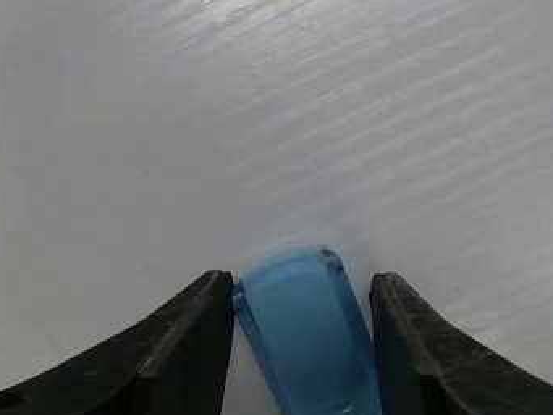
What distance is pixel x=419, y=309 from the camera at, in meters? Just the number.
0.113

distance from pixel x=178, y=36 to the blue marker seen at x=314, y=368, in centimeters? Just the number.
8.3

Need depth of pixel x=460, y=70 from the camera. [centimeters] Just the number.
14.7

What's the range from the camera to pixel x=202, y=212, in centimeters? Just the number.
15.1

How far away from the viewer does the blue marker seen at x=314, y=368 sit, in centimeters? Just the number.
14.5

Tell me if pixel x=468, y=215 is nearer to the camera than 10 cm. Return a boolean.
false

